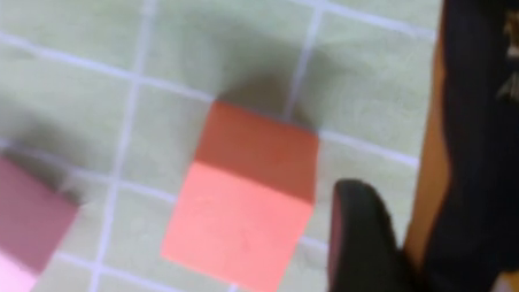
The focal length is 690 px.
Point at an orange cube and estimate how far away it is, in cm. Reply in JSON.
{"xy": [245, 196], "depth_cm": 18.1}
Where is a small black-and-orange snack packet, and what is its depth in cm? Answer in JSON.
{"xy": [514, 124], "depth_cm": 8.4}
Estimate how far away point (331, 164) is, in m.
0.21
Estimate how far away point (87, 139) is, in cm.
22.6
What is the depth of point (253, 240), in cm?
18.7
